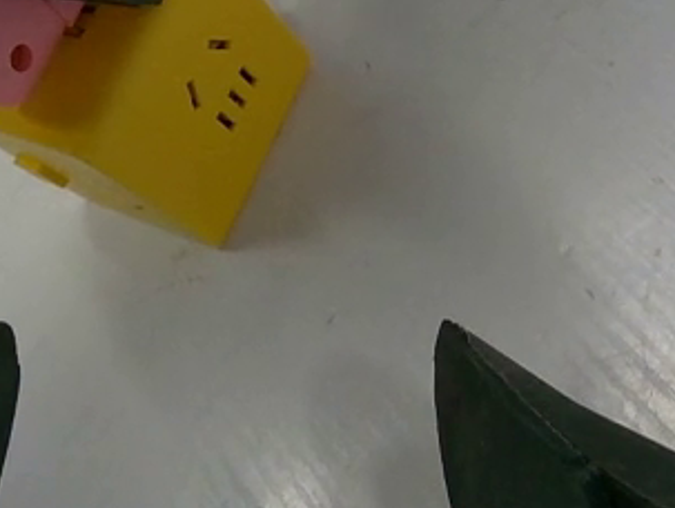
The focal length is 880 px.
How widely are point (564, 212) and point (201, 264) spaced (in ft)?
0.309

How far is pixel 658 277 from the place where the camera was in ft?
0.597

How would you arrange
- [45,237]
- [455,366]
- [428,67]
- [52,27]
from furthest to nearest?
[45,237] → [428,67] → [52,27] → [455,366]

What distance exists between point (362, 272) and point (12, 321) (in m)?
0.114

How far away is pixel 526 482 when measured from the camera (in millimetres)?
101

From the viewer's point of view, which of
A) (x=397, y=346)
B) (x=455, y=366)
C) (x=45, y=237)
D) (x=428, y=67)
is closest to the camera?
(x=455, y=366)

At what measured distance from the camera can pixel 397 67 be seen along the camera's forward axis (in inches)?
8.97

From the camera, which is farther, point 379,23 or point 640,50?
point 379,23

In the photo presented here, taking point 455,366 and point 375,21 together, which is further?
point 375,21

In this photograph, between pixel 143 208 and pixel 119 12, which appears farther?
pixel 143 208

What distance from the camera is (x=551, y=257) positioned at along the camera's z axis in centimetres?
19.3

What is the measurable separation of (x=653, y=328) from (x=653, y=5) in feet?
0.247

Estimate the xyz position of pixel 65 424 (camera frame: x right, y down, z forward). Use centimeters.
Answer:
(-7.4, 4.7, 23.4)

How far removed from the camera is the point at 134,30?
187mm

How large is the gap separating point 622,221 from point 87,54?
0.394 ft

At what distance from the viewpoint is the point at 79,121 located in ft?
0.609

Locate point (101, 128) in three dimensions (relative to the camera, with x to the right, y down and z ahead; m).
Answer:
(-0.051, -0.027, 0.186)

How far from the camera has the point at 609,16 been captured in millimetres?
207

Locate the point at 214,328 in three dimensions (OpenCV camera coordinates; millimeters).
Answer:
(-32, 19, 224)

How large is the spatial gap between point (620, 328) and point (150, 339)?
0.387ft

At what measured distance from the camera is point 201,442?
0.701ft

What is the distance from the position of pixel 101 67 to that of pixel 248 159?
5.2 cm

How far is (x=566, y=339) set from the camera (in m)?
0.186
